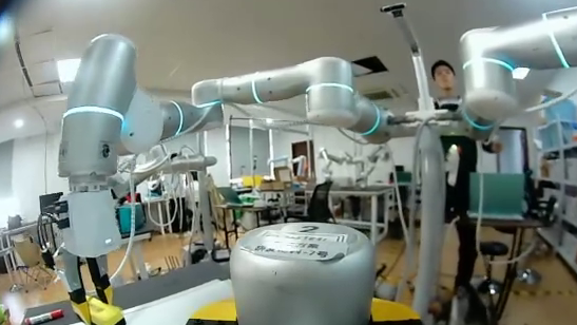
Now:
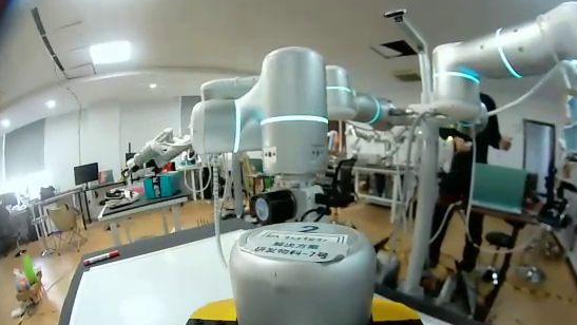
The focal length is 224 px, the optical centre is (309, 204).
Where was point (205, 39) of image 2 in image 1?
[171, 58]
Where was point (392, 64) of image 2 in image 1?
[362, 83]
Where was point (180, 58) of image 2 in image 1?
[146, 80]
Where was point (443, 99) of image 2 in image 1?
[482, 91]
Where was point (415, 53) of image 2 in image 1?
[385, 69]
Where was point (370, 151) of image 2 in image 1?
[342, 174]
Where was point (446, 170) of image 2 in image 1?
[451, 182]
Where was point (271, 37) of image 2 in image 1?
[239, 56]
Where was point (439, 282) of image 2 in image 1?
[445, 303]
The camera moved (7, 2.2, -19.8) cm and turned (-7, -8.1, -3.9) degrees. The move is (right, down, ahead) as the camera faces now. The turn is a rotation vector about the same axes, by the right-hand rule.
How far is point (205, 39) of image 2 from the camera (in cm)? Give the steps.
Same point in image 1: (171, 58)
Lens distortion: too large to triangulate
Depth by eye ~ 217.0 cm
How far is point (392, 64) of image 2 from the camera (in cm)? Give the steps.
Same point in image 1: (362, 83)
Lens distortion: too large to triangulate
Depth by eye ~ 321.4 cm
